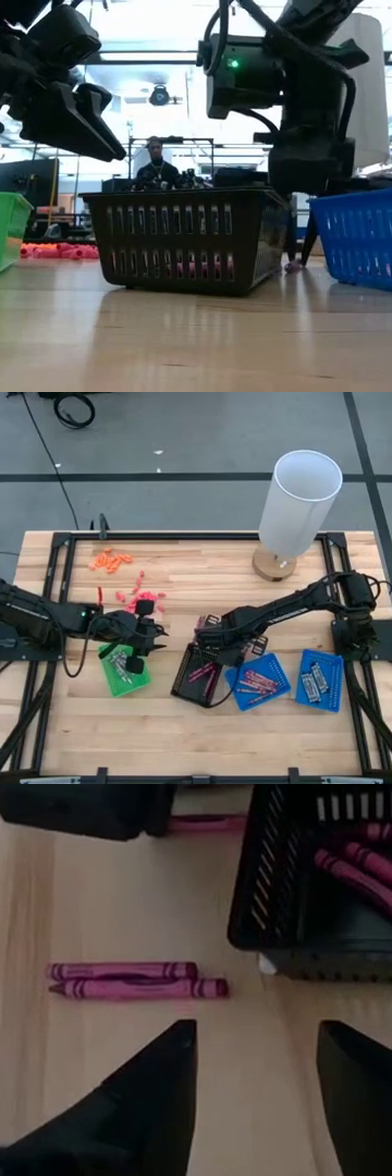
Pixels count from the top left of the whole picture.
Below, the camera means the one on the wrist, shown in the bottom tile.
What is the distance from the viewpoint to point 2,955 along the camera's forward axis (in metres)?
0.292

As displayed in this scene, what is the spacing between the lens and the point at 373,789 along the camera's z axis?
239 millimetres

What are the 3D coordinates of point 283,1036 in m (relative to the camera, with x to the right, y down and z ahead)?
(0.037, 0.024, 0.221)

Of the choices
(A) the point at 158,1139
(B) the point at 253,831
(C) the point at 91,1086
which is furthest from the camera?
(C) the point at 91,1086

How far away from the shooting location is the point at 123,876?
292 mm

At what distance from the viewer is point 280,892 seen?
0.753 ft

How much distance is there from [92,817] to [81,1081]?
0.122 meters

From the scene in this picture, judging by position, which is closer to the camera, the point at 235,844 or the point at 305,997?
the point at 305,997

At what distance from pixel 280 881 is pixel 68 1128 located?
185 mm

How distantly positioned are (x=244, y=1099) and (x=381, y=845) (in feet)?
0.454

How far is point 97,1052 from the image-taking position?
0.804 feet

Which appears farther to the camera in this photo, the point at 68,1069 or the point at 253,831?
the point at 68,1069

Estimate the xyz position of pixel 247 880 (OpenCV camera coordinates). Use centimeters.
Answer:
(2.0, -3.9, 20.4)

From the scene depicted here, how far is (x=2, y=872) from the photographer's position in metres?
0.326

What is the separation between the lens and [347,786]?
241 mm

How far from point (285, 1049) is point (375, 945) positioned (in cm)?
6.0

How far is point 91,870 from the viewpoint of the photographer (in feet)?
0.991

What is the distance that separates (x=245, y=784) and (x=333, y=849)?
0.246ft

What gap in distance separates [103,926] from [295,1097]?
5.36 inches

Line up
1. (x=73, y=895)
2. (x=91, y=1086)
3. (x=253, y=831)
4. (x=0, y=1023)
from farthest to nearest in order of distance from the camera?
(x=73, y=895) → (x=0, y=1023) → (x=91, y=1086) → (x=253, y=831)

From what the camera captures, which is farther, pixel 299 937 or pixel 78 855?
pixel 78 855

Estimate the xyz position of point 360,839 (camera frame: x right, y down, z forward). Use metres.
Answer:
(0.082, -0.070, 0.253)

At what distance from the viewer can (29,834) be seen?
33.3 centimetres
